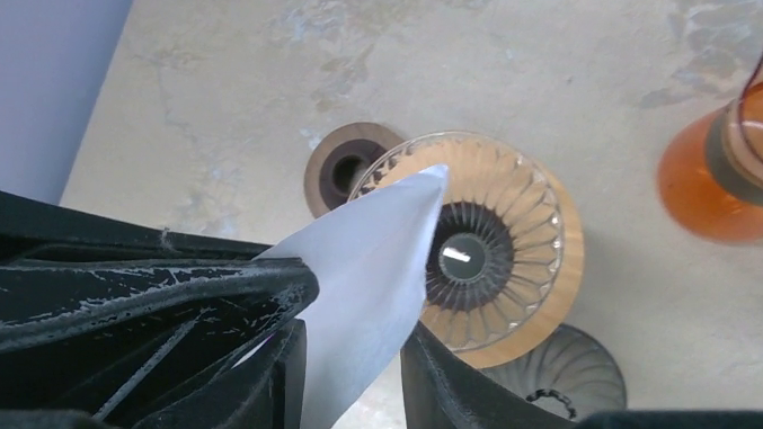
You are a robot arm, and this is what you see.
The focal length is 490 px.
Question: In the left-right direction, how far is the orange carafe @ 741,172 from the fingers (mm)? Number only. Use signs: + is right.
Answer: 199

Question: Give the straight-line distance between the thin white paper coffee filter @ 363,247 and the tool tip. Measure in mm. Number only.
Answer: 29

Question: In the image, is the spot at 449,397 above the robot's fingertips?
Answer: no

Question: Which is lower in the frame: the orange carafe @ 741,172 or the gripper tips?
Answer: the gripper tips

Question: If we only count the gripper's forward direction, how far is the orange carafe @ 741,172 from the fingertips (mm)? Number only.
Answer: 115

